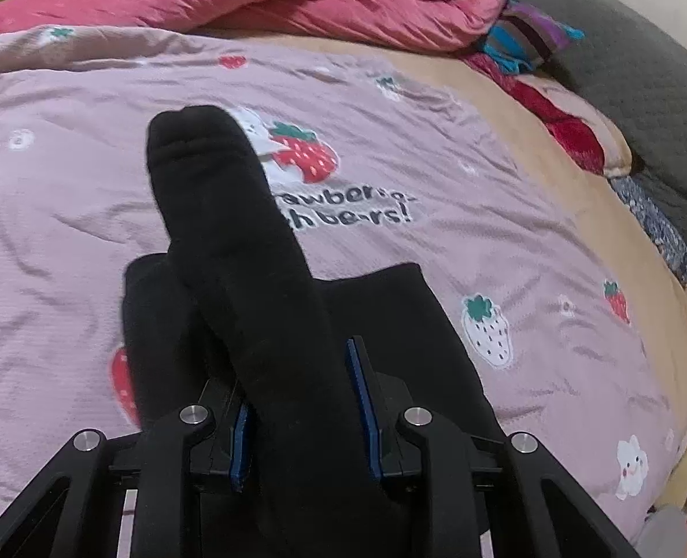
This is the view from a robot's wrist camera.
Operator: Please tell me the depth of the surface at <45, 204> as seen from the camera. (Unit: m) Digits only.
Robot: 0.230
Operator: In terms of depth, which comes first from the camera: the surface at <457, 465> or the surface at <120, 93>?
Robot: surface at <457, 465>
Operator: Where in the image do you see the pink strawberry-print bedspread, and how far from the camera (in m)? Don't guess: give 'unknown' if it isn't shown.
Robot: <15, 242>, 0.200 meters
